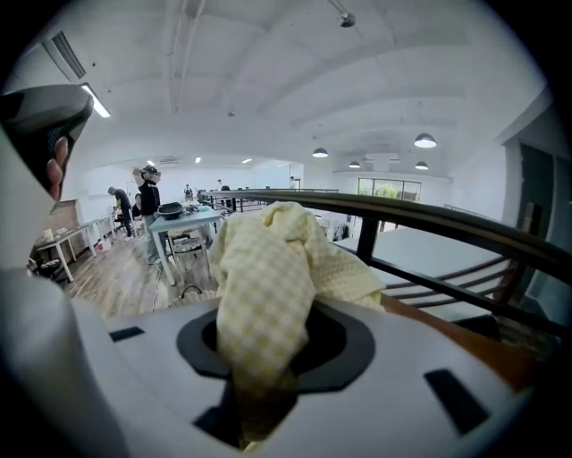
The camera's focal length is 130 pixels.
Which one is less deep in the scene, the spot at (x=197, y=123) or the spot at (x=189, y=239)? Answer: the spot at (x=189, y=239)
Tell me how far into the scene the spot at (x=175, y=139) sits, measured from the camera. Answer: around 2.71 m
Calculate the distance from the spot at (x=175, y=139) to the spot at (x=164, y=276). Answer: around 3.52 m
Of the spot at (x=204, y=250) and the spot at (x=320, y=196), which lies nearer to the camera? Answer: the spot at (x=320, y=196)
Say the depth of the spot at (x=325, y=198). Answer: around 0.54 m
